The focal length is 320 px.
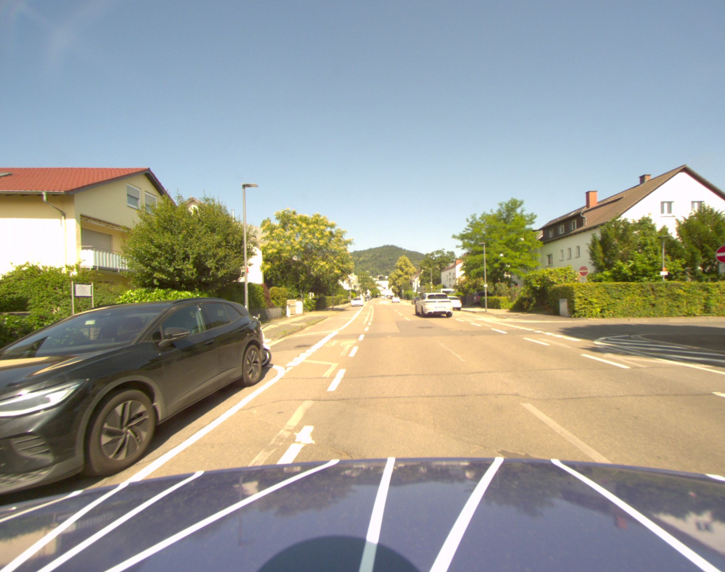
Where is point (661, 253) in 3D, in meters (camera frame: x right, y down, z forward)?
(17.78, -1.93, 17.40)

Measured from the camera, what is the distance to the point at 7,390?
2972mm

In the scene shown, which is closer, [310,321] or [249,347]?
[249,347]

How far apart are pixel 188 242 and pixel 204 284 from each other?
5.84 feet

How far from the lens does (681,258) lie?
54.8ft

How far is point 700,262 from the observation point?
16.3m

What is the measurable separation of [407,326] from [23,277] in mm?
16432

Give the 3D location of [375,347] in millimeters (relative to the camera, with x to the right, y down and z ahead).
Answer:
(453, 1880, 9537)

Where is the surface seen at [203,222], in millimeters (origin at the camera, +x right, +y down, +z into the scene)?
(-6739, -2710, 14656)

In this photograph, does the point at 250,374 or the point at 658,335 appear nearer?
the point at 250,374

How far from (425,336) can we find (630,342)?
23.5ft

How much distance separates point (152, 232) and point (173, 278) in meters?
2.51

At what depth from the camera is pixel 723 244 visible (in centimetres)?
1590

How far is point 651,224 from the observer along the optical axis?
59.1 feet

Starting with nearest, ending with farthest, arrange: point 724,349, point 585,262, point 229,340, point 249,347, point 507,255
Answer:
1. point 229,340
2. point 249,347
3. point 724,349
4. point 585,262
5. point 507,255

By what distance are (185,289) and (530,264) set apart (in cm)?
2753

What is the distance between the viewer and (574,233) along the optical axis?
26620 millimetres

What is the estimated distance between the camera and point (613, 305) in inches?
649

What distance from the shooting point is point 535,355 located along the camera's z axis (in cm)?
822

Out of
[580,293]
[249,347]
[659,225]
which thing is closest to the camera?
[249,347]

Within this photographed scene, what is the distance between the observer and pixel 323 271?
103 ft

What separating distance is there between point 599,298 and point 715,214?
969 cm
